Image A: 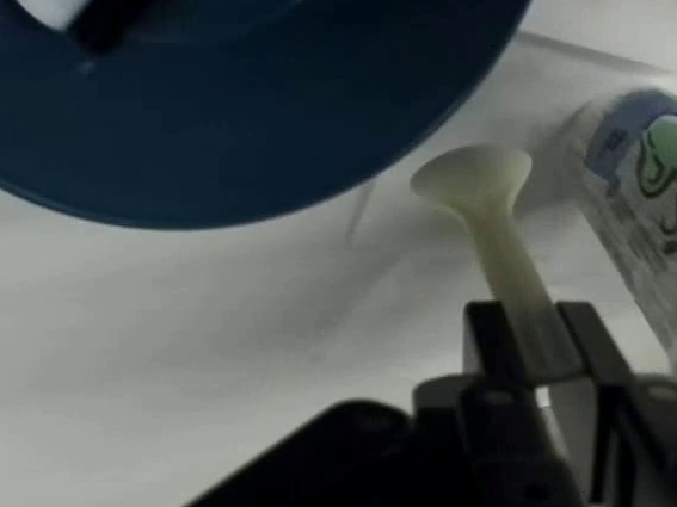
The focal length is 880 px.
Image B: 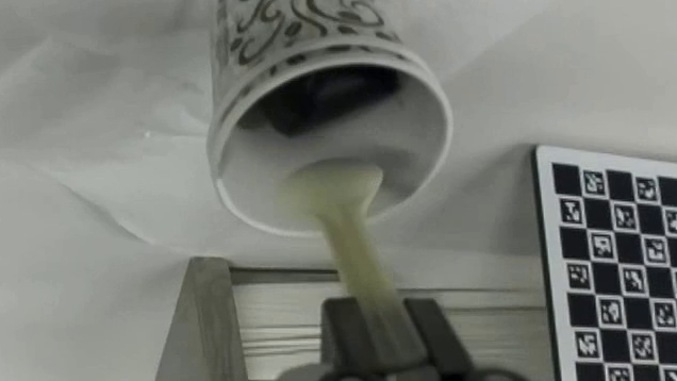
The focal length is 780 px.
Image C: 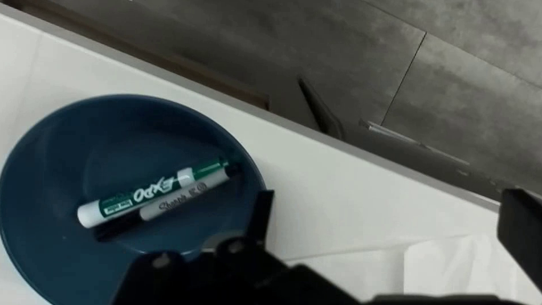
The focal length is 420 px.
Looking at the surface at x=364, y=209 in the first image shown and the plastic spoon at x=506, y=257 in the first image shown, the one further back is the surface at x=364, y=209 in the first image shown.
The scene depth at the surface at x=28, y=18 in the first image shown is 26.2 cm.
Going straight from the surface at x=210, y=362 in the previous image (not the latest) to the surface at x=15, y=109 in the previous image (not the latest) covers 18.8 cm.
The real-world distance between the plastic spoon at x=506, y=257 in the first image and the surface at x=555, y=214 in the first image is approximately 25.3 cm.
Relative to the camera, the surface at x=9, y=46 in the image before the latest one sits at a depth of 36.0 cm.
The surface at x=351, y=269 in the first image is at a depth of 40.1 cm.
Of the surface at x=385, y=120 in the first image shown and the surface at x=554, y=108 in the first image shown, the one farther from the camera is the surface at x=554, y=108 in the first image shown.
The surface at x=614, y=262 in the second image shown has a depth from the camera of 48.9 cm.
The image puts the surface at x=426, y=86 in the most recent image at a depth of 125.5 cm.
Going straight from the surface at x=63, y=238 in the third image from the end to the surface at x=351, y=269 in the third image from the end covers 12.8 cm.
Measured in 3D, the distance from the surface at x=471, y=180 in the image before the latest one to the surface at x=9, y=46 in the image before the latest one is 29.4 cm.
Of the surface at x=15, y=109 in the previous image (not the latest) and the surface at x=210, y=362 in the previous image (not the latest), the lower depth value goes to the surface at x=15, y=109 in the previous image (not the latest).
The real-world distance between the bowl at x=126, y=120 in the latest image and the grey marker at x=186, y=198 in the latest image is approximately 7.1 cm.
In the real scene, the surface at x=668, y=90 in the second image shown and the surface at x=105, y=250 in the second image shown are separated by 35.6 cm, point to point.
